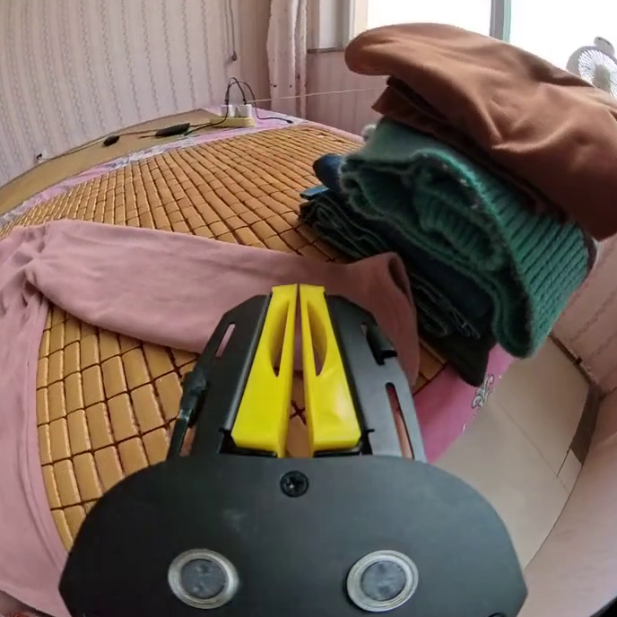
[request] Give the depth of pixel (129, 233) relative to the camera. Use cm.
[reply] 32.6 cm.
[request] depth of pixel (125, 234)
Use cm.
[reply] 32.7 cm.
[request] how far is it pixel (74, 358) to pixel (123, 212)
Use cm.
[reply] 33.0 cm.
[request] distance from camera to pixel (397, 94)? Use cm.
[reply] 19.3 cm.
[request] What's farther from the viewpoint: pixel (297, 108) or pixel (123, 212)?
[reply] Pixel (297, 108).
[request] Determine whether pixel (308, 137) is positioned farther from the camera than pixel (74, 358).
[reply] Yes.
